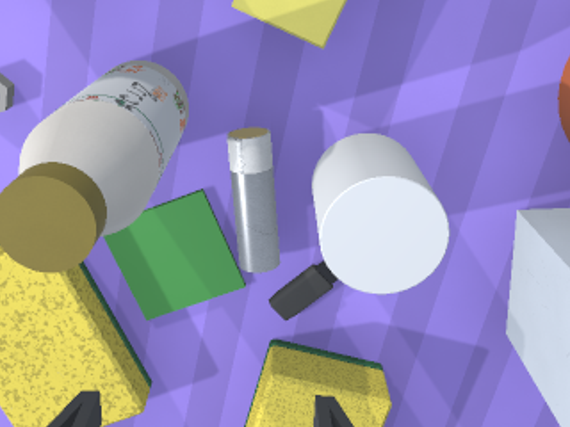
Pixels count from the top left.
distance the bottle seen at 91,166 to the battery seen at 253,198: 13 centimeters
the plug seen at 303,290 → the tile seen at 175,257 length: 7 centimeters
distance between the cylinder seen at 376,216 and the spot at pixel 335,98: 8 centimeters
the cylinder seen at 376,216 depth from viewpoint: 28 centimeters
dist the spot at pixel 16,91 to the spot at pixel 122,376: 16 centimeters
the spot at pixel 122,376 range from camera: 35 centimeters
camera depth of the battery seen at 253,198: 32 centimeters
